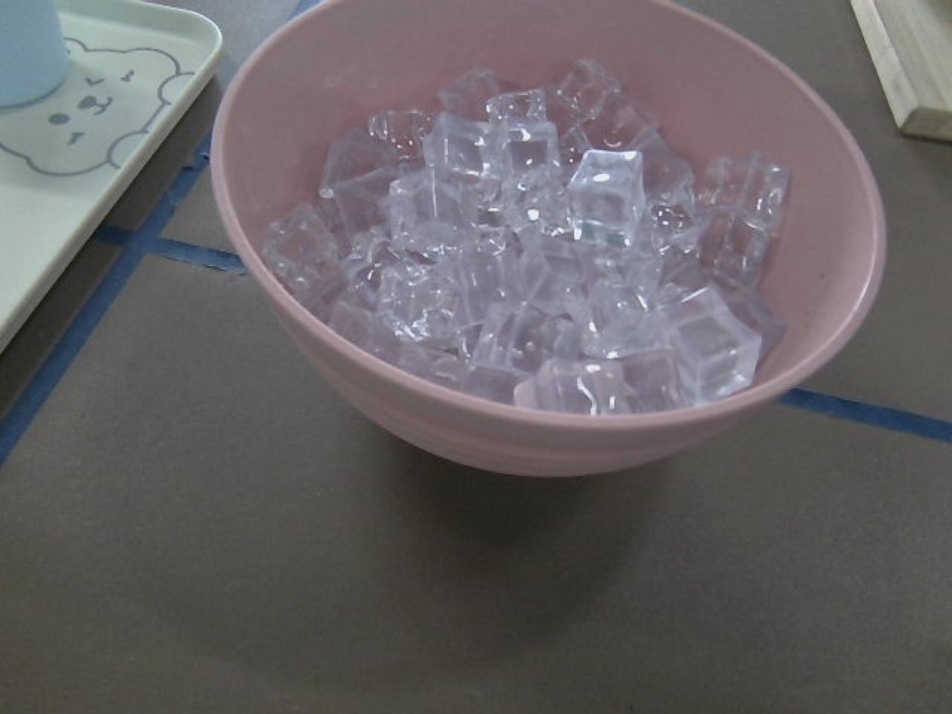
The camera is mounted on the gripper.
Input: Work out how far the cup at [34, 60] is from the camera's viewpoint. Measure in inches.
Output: 12.8in.
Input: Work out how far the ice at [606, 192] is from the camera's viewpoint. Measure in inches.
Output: 9.1in.
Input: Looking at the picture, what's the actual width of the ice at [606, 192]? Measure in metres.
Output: 0.024m.
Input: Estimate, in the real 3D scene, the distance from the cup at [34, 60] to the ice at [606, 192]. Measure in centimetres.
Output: 28.4cm.
